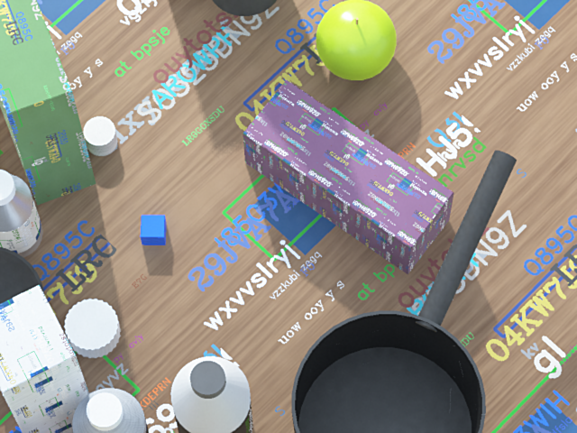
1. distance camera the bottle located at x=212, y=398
1.75 metres
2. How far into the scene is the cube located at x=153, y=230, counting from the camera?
1.94 metres
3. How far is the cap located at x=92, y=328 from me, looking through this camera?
1.91 metres
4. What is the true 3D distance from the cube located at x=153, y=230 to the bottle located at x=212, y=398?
0.25 metres
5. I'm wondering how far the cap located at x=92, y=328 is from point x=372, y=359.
0.26 metres
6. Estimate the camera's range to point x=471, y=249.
1.85 metres
